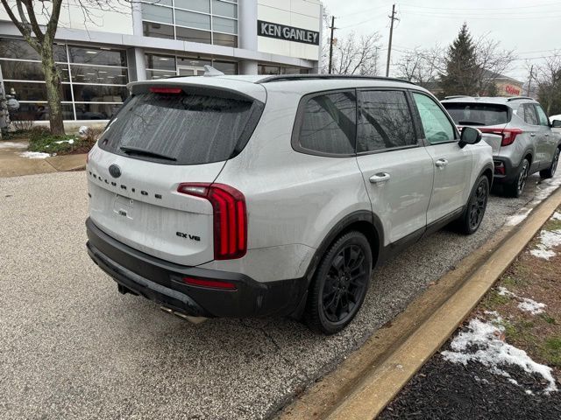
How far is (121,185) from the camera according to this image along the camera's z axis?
8.16ft

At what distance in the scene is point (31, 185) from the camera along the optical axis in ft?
23.9

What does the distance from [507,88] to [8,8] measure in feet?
196

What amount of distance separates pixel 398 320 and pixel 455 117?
194 inches

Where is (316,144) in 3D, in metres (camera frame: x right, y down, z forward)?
(0.23, -0.41, 2.59)

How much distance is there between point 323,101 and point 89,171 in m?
1.70

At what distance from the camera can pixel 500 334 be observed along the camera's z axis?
2.90 m

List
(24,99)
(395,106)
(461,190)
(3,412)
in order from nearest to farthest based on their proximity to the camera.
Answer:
(3,412) → (395,106) → (461,190) → (24,99)

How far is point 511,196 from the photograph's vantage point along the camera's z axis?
7.06 m

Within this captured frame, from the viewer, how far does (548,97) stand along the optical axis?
3991 cm

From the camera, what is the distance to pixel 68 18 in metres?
14.7

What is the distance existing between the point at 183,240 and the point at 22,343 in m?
1.51

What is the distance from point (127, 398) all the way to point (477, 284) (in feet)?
9.31

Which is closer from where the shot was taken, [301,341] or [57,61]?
[301,341]

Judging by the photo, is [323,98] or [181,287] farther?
[323,98]

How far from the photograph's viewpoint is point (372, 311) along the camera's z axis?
3.29 metres

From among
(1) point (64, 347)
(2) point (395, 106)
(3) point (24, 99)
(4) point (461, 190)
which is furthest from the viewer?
(3) point (24, 99)

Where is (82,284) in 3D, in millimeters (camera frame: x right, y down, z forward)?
(-1721, 653, 3594)

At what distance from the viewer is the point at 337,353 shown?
9.02 ft

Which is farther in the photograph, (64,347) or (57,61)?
(57,61)

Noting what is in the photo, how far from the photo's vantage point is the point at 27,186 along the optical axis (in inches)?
283

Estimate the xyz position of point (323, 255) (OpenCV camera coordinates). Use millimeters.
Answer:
(276, 287, 2625)

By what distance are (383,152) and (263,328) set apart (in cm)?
158
